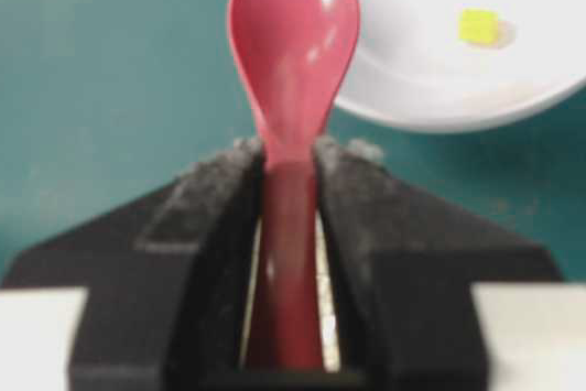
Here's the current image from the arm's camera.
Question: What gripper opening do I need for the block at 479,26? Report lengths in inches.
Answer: about 0.7 in

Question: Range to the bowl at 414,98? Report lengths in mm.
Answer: about 294 mm

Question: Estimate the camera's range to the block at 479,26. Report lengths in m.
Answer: about 0.298 m

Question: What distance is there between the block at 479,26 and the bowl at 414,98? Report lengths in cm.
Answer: about 4.1 cm

